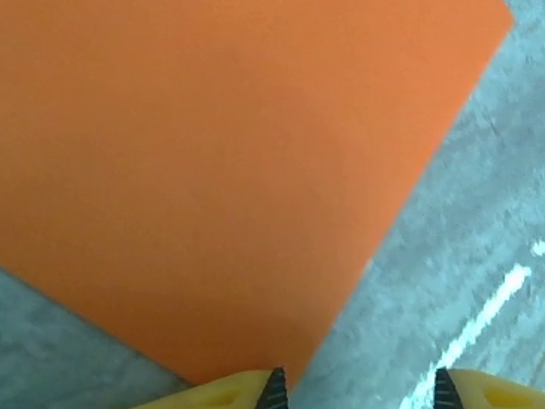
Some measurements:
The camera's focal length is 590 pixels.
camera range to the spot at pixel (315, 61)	0.098 m
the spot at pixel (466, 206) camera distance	0.120 m
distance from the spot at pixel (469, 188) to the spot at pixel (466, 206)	0.004 m
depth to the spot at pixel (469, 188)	0.119 m
